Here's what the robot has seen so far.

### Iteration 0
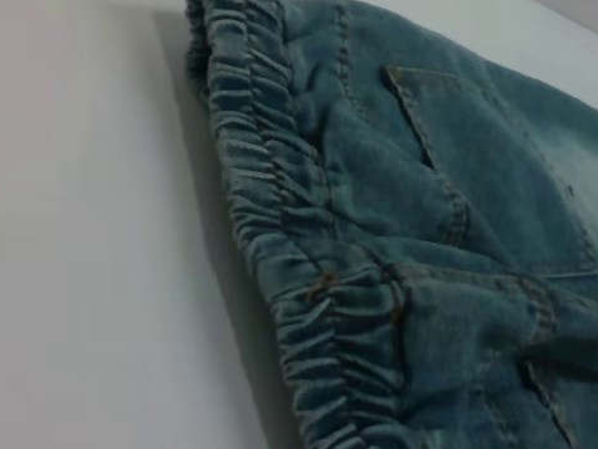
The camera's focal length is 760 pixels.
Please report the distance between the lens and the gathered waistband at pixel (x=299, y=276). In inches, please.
around 10.2 inches
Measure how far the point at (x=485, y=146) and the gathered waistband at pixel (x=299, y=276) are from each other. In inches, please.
around 7.4 inches
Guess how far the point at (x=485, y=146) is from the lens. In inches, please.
around 16.1 inches
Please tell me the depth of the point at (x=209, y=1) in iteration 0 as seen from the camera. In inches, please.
around 12.1 inches

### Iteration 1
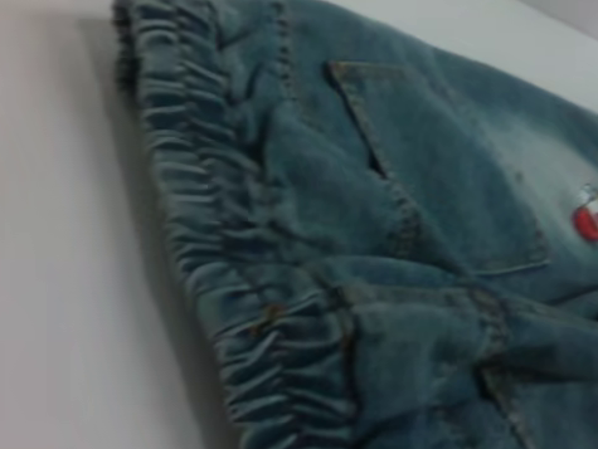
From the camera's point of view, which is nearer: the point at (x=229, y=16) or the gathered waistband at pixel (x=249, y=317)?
the gathered waistband at pixel (x=249, y=317)
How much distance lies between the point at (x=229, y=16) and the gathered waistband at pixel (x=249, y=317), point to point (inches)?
around 5.7 inches

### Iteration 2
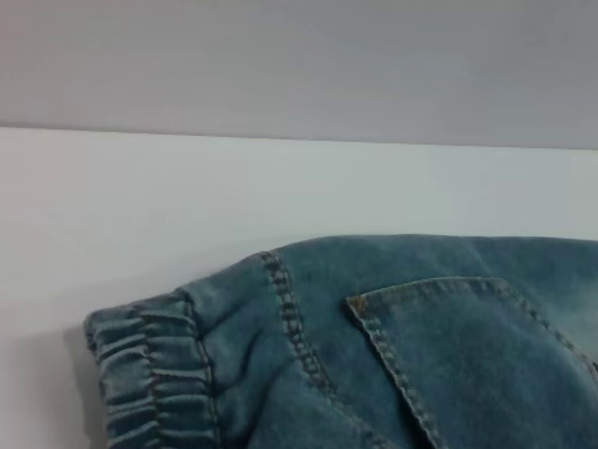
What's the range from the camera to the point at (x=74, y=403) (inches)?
around 11.1 inches
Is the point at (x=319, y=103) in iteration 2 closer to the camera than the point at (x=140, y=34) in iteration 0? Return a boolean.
false
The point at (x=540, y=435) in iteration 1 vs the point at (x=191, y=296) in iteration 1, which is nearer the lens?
the point at (x=191, y=296) in iteration 1

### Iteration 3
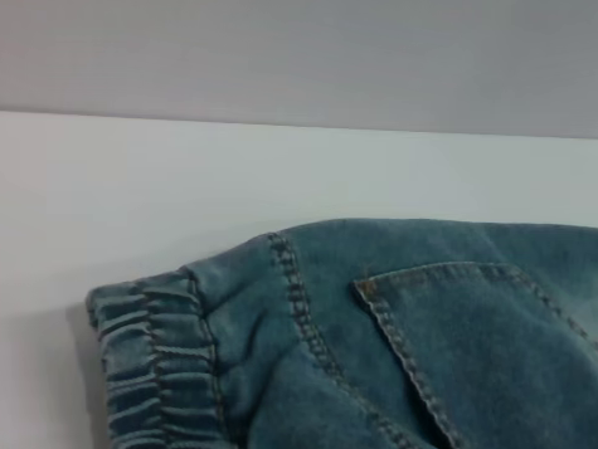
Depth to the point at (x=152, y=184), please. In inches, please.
around 14.1 inches
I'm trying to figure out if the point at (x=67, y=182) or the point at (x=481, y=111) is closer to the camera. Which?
the point at (x=67, y=182)
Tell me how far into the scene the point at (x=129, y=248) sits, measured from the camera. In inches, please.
around 12.9 inches

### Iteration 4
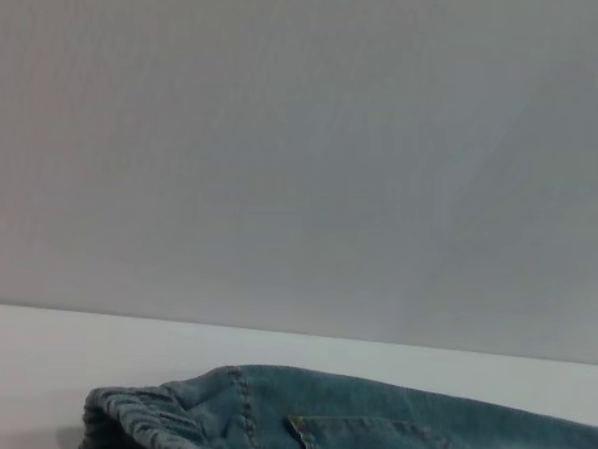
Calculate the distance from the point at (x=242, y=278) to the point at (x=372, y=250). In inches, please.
around 3.6 inches
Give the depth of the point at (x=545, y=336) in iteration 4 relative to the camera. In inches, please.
around 26.1 inches
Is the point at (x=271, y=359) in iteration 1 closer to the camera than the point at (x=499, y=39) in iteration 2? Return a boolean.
true
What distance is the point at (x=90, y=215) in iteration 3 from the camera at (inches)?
around 13.0 inches
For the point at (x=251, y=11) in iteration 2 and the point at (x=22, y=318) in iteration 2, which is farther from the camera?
the point at (x=251, y=11) in iteration 2
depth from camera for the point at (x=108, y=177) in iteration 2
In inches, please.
around 14.2 inches
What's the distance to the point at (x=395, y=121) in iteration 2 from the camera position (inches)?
around 18.2 inches
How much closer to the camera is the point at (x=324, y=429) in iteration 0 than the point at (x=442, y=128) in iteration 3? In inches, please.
10.1 inches
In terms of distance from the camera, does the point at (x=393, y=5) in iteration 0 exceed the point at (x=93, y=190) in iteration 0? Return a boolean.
true
